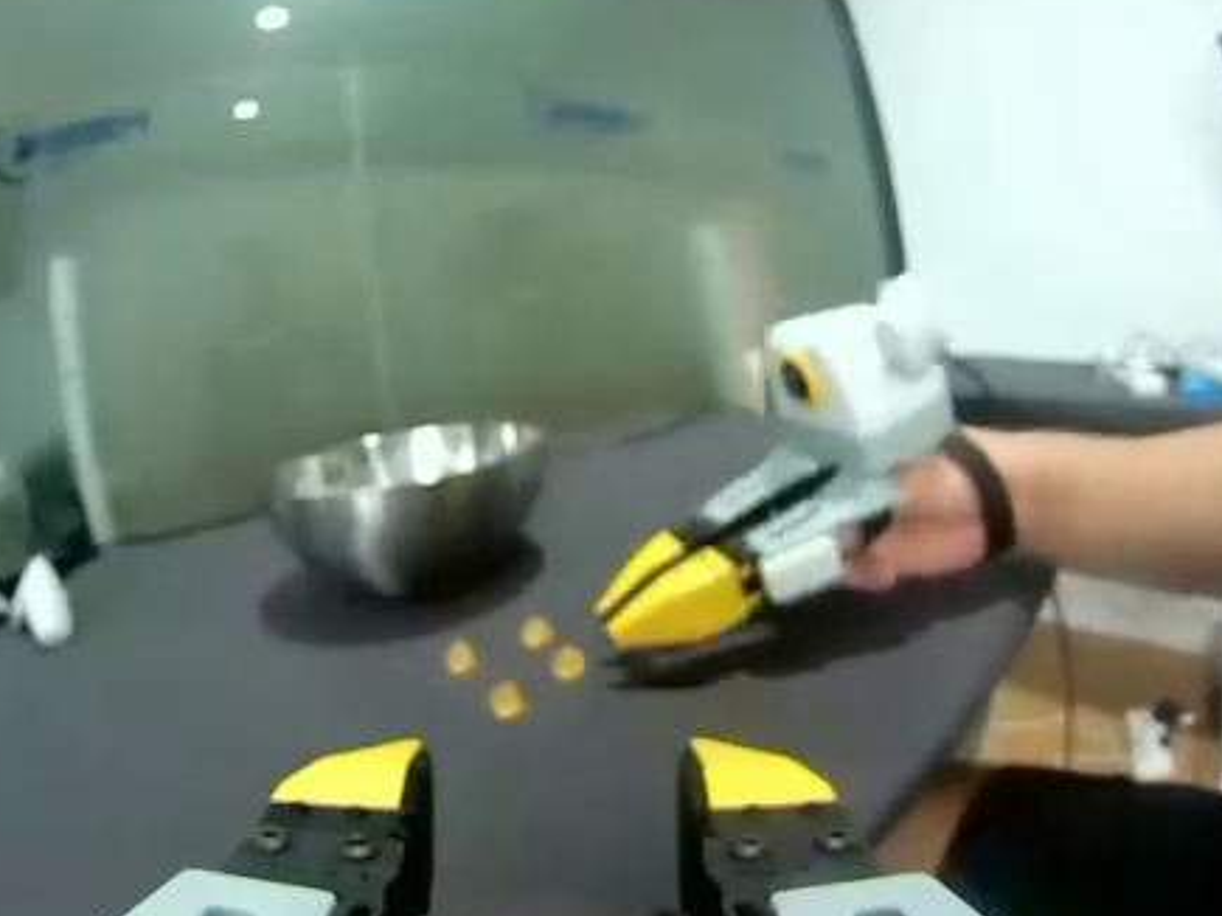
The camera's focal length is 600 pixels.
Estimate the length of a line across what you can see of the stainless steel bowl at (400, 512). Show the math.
Real size ≈ 15.8 cm
Opposite edges: (273, 517), (531, 504)
Apparent size = √((531 - 273)² + (517 - 504)²) = 258 px
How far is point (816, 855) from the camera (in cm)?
6.4
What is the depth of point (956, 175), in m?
1.128
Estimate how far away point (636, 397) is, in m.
0.996
